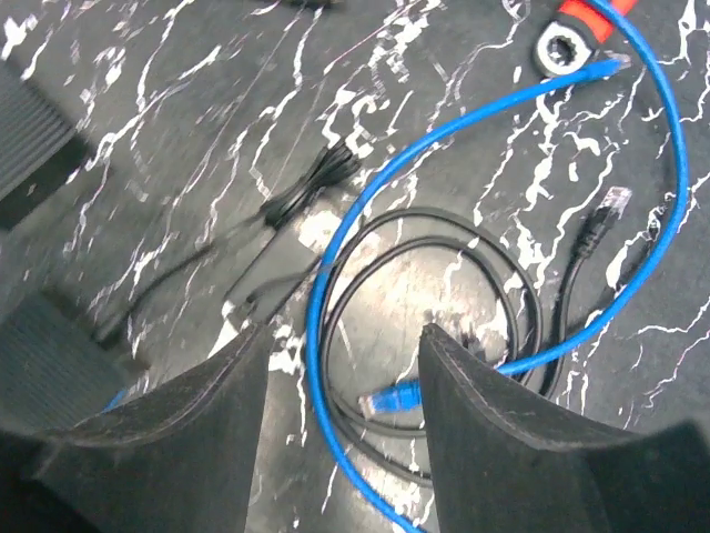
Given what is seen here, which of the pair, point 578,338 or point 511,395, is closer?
point 511,395

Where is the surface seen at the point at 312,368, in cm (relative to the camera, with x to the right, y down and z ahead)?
(-2.3, 5.5, 26.1)

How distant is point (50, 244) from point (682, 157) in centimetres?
37.3

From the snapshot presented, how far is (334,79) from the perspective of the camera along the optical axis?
284mm

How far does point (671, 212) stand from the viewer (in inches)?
11.90

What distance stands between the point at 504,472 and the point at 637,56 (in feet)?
1.086

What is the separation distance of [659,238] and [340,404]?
0.217 m

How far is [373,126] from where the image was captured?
0.284 metres

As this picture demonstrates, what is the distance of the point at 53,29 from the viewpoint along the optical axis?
0.874ft

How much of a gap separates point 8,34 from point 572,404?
387 millimetres

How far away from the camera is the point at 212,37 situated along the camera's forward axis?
0.908ft

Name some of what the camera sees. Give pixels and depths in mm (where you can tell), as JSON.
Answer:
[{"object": "blue plug", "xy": [395, 396], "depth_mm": 265}, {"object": "blue cable", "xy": [498, 108]}]

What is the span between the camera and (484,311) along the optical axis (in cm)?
28.5

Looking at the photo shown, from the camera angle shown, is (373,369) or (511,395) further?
(373,369)

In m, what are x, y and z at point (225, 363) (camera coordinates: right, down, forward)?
(-0.029, 0.021, 0.105)

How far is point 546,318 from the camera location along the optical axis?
0.949ft

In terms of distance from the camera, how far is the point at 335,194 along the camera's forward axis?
0.279 metres

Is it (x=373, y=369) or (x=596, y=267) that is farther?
(x=596, y=267)
